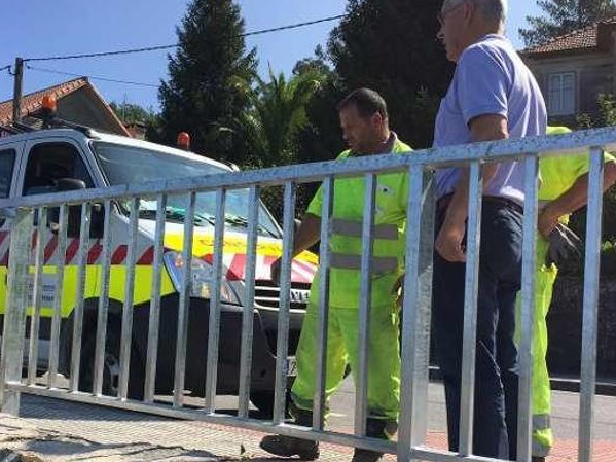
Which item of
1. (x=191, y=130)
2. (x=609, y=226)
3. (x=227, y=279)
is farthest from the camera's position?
(x=191, y=130)

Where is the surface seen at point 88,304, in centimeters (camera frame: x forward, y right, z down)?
(557, -142, 47)

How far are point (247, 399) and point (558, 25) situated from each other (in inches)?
2522

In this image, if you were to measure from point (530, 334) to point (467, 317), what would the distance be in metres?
0.19

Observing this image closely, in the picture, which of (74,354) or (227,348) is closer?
(74,354)

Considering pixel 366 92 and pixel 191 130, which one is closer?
pixel 366 92

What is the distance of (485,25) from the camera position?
3124 millimetres

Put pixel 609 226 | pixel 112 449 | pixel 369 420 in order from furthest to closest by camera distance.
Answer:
pixel 609 226 → pixel 369 420 → pixel 112 449

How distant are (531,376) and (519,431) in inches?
6.1

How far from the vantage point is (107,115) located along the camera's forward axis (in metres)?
37.3

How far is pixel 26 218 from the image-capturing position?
4.29 m

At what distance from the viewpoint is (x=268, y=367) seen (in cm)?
532

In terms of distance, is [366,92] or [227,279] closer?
[366,92]

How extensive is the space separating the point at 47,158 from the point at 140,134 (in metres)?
29.9

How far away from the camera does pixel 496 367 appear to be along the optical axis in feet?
8.85

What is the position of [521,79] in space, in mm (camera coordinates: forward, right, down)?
(3027, 731, -518)

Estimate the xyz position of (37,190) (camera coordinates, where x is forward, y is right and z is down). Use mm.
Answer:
(6796, -2147, -319)

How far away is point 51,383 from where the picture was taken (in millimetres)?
3957

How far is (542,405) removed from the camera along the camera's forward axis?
10.8 ft

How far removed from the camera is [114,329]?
221 inches

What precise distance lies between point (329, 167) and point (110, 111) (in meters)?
35.9

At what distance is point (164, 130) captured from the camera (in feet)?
118

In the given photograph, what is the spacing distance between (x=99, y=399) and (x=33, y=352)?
2.12 ft
